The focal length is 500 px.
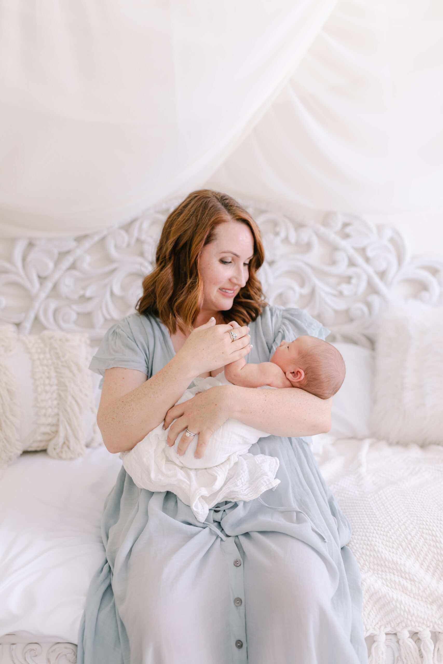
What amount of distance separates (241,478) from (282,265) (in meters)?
1.30

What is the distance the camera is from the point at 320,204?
2.24m

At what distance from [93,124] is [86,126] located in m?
0.02

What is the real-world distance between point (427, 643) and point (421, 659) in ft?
0.13

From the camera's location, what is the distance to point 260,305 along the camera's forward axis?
5.48ft

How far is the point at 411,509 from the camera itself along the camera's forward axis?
4.93ft

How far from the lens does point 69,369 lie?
1948mm

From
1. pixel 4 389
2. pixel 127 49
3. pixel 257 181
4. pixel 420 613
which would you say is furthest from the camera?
pixel 257 181

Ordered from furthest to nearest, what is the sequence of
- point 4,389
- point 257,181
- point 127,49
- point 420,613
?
point 257,181 → point 4,389 → point 127,49 → point 420,613

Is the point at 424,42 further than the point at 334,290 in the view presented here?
No

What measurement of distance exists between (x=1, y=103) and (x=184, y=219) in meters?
0.69

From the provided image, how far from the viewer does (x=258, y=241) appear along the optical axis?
5.25ft

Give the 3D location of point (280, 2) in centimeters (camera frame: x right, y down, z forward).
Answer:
(17, -98, 148)

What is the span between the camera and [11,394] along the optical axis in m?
1.85

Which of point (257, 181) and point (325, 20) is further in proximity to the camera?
point (257, 181)

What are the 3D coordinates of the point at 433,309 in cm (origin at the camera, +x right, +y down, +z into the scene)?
(93, -10, 218)

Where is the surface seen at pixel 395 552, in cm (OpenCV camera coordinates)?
(47, 60, 134)

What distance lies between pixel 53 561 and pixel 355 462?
1108 mm

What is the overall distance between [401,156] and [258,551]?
1.60 m

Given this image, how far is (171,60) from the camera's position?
1.54 m

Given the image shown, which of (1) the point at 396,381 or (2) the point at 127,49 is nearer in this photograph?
(2) the point at 127,49

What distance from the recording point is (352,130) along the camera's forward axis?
1.92 m

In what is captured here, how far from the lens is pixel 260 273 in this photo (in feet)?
7.56
